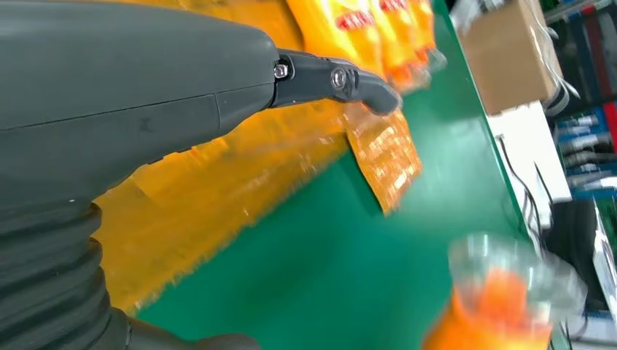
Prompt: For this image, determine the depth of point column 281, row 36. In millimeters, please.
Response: 313mm

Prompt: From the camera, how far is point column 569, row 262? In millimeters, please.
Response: 673mm

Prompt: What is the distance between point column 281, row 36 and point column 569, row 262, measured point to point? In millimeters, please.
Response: 763mm

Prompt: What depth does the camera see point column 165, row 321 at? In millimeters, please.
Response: 209mm

